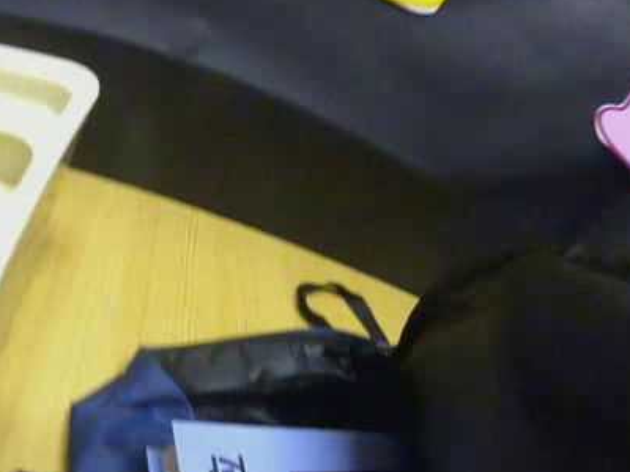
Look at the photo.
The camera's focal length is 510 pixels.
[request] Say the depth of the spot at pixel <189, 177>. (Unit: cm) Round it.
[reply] 52 centimetres
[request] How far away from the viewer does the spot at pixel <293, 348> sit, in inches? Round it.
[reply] 14 inches
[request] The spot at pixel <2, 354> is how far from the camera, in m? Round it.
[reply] 0.29 metres
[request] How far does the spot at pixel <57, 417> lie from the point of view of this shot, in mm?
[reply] 274 millimetres
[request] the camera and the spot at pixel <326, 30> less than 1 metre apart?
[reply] Yes
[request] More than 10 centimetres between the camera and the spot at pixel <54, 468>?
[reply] Yes
